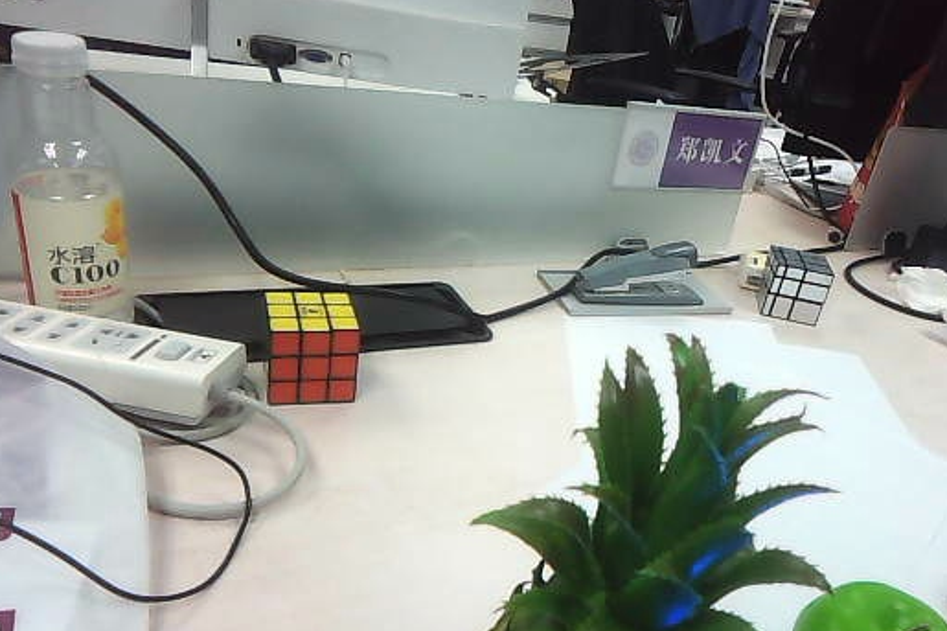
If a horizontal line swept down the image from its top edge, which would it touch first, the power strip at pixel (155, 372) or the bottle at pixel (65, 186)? the bottle
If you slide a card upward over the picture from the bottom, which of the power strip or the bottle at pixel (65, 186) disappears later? the bottle
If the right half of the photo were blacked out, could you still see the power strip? yes
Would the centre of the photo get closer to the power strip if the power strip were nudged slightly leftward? no
